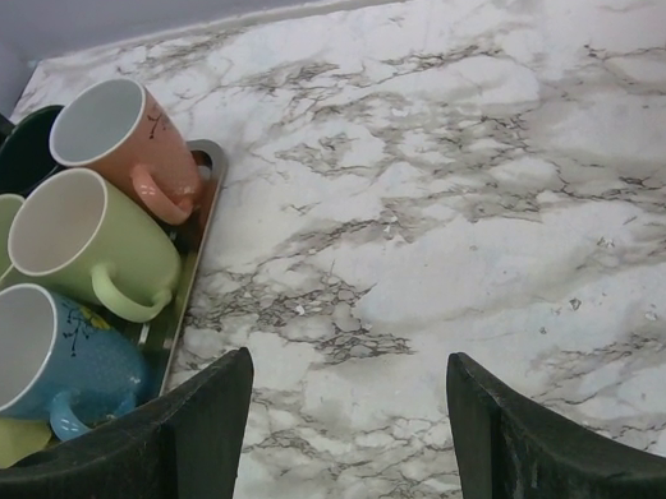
If the hand sits mid-frame, which side of it, left or right, has less room to spare because of the light green mug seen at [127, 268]?
left
Swiping the light green mug toward the gripper: right or left, from the camera's view?
right
